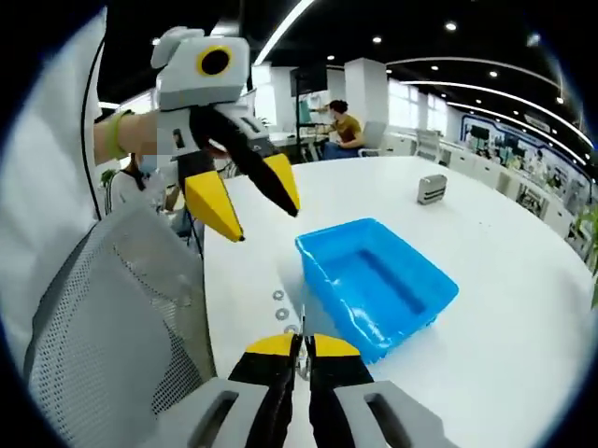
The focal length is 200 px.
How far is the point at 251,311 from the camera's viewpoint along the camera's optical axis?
8.44 inches

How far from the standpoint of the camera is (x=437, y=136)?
1.940m

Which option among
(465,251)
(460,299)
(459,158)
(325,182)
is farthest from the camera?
(459,158)

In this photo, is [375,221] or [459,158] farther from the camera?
[459,158]

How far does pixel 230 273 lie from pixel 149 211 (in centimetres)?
15.5

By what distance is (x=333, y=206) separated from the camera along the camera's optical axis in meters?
0.430

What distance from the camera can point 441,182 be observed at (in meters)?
0.410

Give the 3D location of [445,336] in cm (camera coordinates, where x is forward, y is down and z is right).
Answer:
(15.6, 11.1, 16.0)

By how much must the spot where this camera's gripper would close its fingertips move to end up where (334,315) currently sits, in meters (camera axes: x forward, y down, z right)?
(0.066, 0.020, 0.029)

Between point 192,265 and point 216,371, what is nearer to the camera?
point 216,371

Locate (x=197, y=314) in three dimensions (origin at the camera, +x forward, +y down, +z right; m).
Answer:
(0.222, 0.102, -0.138)

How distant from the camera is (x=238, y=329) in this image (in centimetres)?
19.2

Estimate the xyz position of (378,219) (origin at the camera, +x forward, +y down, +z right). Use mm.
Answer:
(373, -35, 154)

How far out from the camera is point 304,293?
0.235 m

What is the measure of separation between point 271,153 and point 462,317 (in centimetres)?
27.6

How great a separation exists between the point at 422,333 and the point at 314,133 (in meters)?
2.394

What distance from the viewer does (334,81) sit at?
3.330m

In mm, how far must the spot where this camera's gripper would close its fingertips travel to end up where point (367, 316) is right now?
100

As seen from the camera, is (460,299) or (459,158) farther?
(459,158)

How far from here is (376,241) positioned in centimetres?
26.3

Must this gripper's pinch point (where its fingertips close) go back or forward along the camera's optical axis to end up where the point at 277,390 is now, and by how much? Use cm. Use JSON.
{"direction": "back", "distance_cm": 7.3}

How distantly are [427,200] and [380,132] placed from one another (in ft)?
6.122

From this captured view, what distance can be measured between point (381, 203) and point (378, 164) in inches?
16.80

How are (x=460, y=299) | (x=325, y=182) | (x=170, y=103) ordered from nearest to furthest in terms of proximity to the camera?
(x=170, y=103), (x=460, y=299), (x=325, y=182)

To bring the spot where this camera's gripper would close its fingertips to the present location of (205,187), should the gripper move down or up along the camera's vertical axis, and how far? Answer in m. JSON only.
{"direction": "up", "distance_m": 0.090}

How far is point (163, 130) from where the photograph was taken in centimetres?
10.4

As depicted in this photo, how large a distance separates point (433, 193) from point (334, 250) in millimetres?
349
